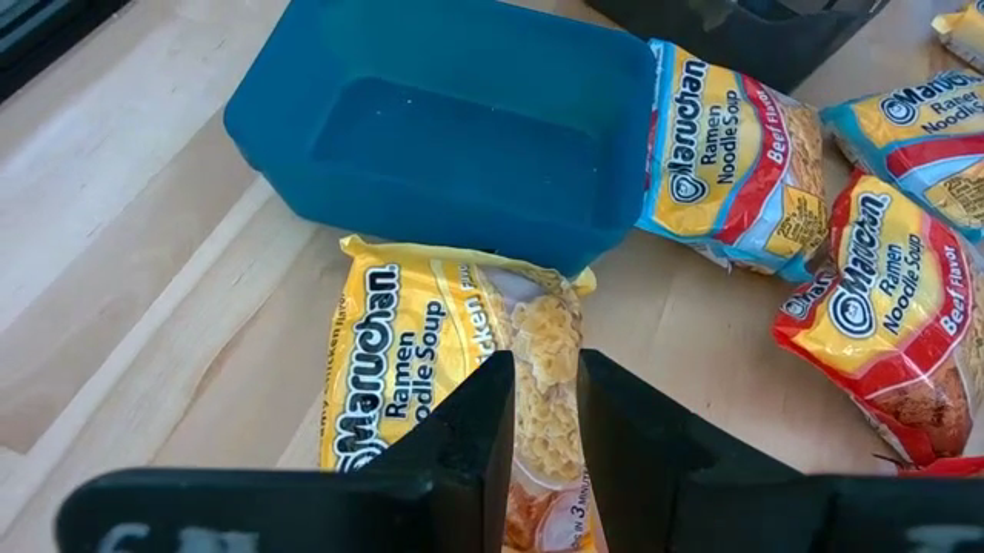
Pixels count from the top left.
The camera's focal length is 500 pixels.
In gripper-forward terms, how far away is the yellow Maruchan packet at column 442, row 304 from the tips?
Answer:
10.3 centimeters
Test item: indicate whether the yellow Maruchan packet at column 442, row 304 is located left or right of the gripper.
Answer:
left
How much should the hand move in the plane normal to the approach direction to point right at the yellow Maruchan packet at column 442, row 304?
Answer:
left by 3.4 centimeters / down by 2.8 centimeters
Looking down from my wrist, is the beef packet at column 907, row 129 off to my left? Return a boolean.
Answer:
false
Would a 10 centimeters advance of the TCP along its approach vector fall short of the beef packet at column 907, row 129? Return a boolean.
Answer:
true
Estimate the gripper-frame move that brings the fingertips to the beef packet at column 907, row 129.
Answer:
right by 24.1 centimeters / up by 4.0 centimeters / forward by 21.9 centimeters
